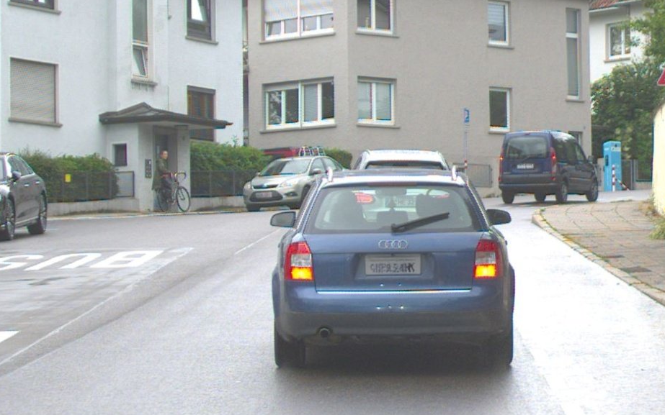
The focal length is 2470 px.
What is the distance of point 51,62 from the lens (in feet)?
213

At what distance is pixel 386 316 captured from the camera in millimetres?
16490

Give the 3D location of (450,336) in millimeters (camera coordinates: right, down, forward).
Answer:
(803, 875, 16711)

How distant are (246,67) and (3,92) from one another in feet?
40.4

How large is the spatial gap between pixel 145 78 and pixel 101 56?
1855 millimetres

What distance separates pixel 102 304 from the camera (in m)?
24.1

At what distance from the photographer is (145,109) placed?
67.6 meters

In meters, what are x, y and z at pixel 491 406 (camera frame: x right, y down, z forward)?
(0.97, 1.21, 15.04)

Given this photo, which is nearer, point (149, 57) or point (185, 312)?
point (185, 312)

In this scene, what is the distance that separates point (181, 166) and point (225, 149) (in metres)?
5.30

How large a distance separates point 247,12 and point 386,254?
58672 mm

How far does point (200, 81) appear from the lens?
236 feet

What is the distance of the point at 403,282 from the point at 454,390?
0.94 meters

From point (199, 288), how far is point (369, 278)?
952cm

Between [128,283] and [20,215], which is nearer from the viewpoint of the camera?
[128,283]

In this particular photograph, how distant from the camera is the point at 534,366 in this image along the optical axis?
1740 centimetres

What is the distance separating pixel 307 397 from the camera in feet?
51.0

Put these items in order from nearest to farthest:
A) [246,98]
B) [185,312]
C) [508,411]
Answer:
[508,411], [185,312], [246,98]

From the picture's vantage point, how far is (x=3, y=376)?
17.3m

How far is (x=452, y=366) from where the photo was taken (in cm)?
1765

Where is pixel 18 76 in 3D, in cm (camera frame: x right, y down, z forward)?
(-804, -333, 6364)

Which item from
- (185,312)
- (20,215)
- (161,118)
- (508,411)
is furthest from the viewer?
(161,118)
